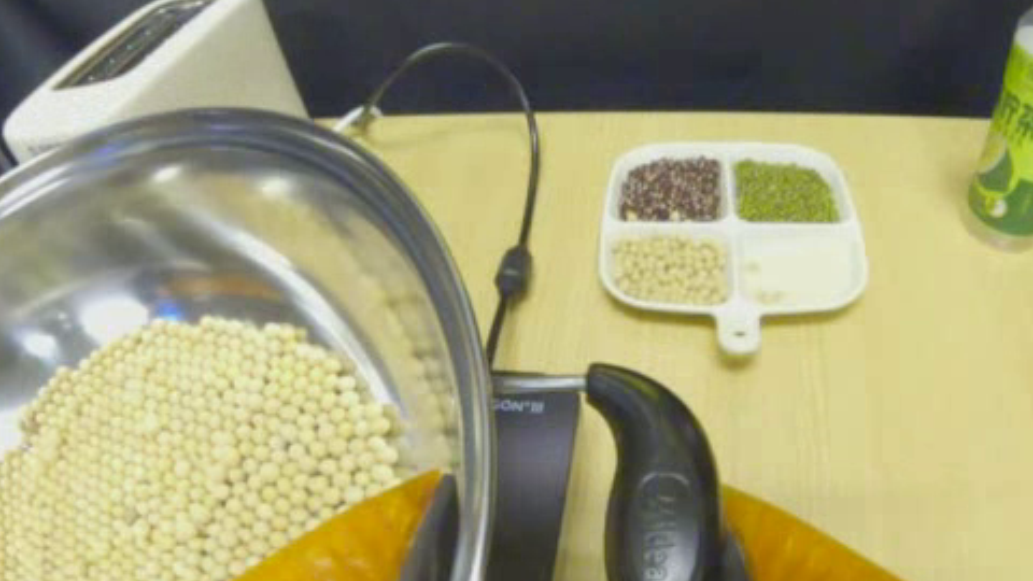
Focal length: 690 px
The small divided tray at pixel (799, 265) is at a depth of 38.9 centimeters.
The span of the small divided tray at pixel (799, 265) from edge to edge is 16.3 centimeters.
